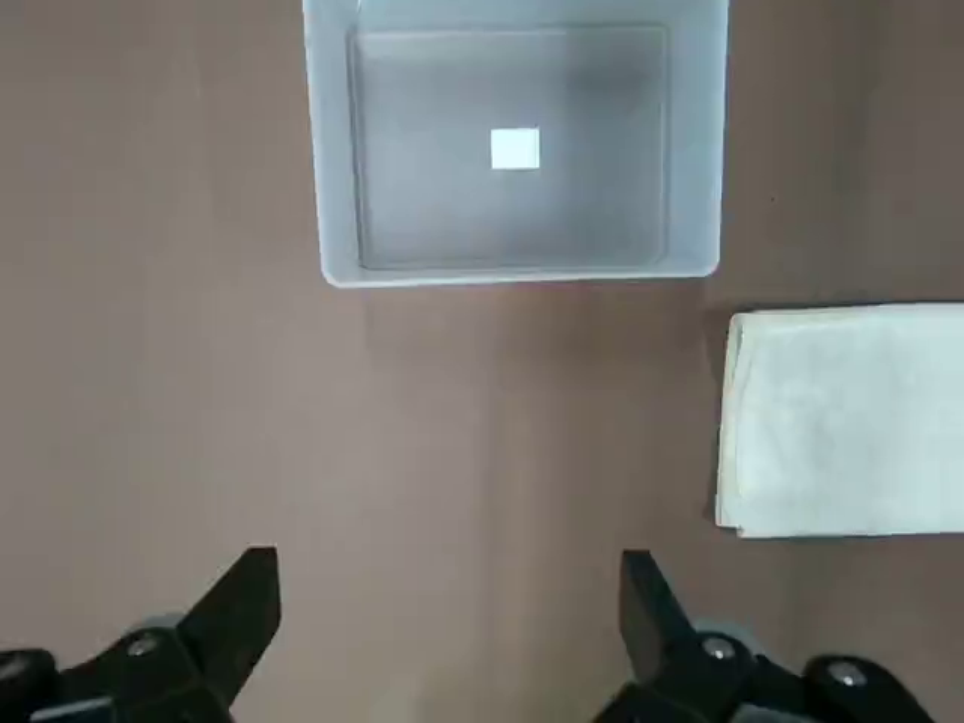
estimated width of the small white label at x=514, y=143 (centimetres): 4.5
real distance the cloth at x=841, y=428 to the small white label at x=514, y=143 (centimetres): 43.4
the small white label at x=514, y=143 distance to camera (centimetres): 55.4
